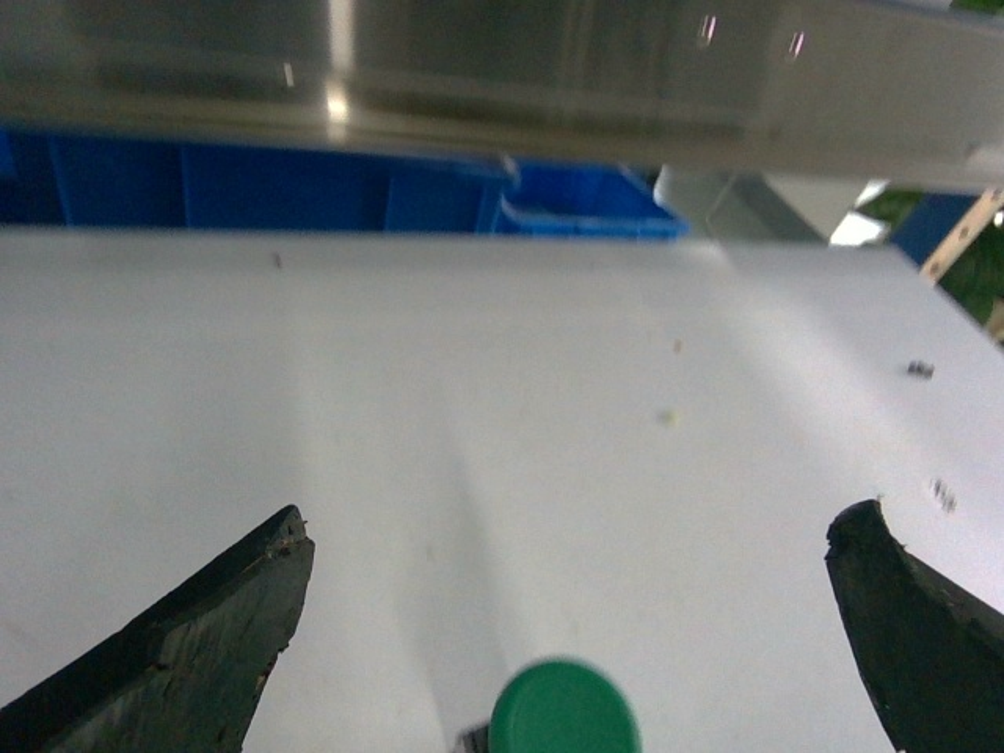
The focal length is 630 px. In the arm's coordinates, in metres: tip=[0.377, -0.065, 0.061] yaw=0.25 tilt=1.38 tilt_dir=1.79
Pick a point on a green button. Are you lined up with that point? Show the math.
Green button: pixel (565, 714)
Where the gripper would land if lowered vertically: (486, 725)
Offset right in the picture ≈ 0.021 m
Offset up in the picture ≈ 0.004 m
Picture right, in the arm's axes = (cos(yaw), sin(yaw)) = (cos(0.25), sin(0.25)) = (0.969, 0.247)
Picture up, in the arm's axes = (-sin(yaw), cos(yaw)) = (-0.247, 0.969)
Move = offset right × picture right + offset up × picture up = 0.021 × (0.969, 0.247) + 0.004 × (-0.247, 0.969) = (0.019, 0.009) m
New position = tip + move = (0.377, -0.065) + (0.019, 0.009) = (0.396, -0.056) m
Distance to move = √(0.019² + 0.009²) = 0.021 m
Lined up (within 0.02 m)? 0.021 ≥ 0.02, so no
